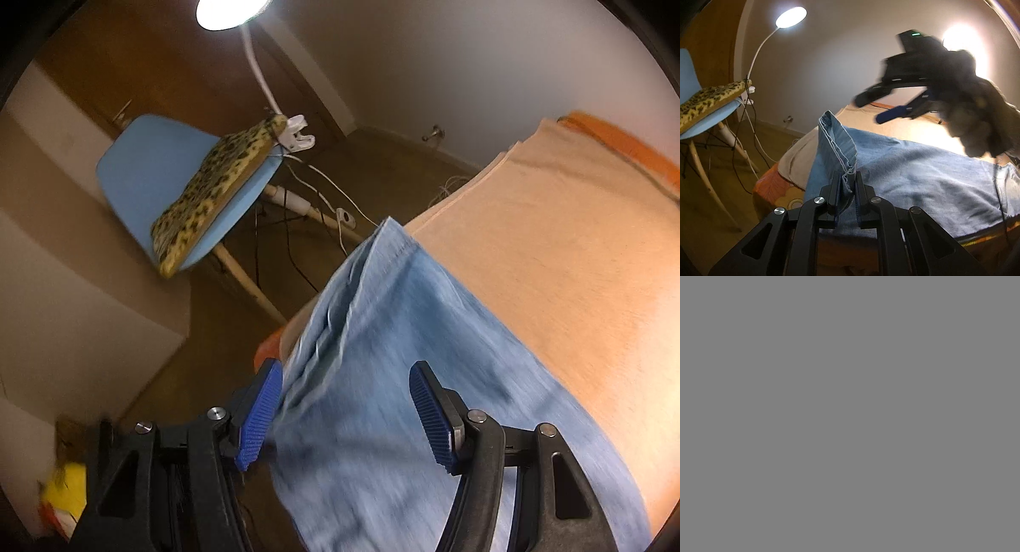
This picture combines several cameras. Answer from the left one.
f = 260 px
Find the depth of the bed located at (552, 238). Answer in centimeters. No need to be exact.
17 cm
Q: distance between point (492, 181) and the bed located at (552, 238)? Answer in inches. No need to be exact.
4 in
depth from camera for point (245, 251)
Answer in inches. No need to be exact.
45 in
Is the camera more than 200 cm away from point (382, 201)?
nope
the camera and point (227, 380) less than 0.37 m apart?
nope
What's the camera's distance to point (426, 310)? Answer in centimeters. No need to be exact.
19 cm
